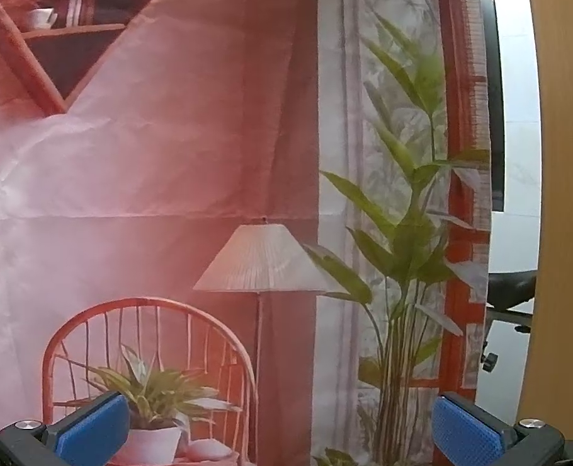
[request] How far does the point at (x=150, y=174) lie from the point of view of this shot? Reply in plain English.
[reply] From the lens, the point at (x=150, y=174) is about 74.9 cm away.
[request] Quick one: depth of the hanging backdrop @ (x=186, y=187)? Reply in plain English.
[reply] The distance between the lens and the hanging backdrop @ (x=186, y=187) is 76.3 cm.
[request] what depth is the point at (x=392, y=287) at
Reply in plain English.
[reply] In camera coordinates, the point at (x=392, y=287) has a depth of 85.2 cm.
